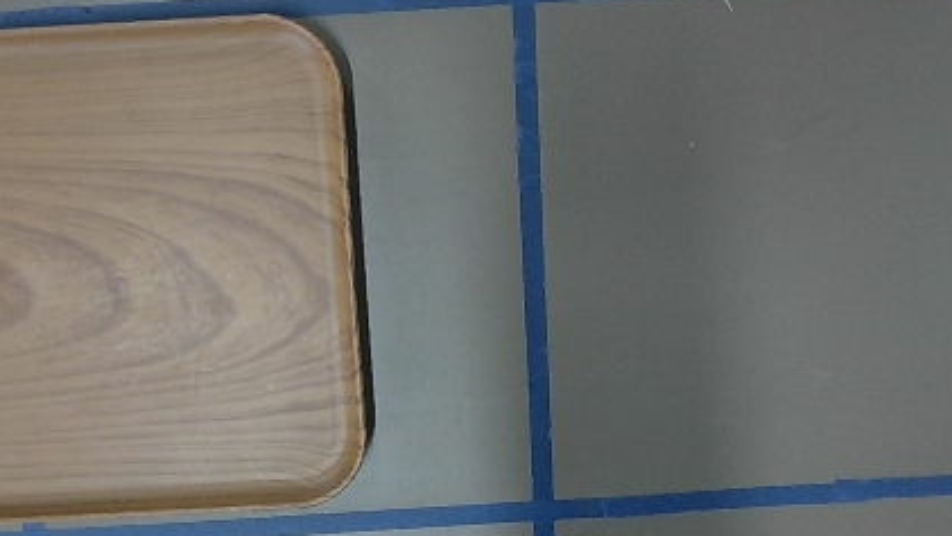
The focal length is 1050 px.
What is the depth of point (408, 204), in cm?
47.8
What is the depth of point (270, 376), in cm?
48.8
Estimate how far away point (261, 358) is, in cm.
48.7
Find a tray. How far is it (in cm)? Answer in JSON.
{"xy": [30, 274], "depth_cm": 48.0}
